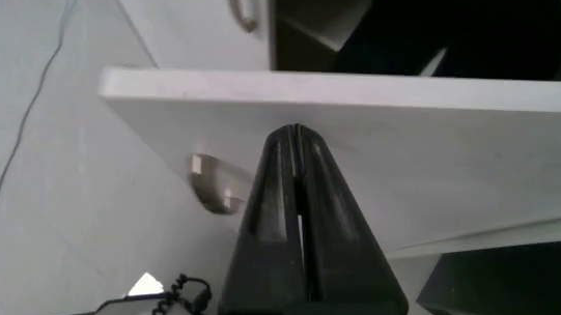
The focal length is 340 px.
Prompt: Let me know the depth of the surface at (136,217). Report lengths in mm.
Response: Maybe 992 millimeters.

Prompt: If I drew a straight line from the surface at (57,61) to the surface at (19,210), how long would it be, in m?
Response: 0.518 meters or so.

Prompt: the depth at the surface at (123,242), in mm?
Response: The camera is 973 millimeters from the surface at (123,242).

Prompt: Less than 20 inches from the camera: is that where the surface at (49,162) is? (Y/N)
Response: N

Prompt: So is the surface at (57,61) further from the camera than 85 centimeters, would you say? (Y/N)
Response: Y

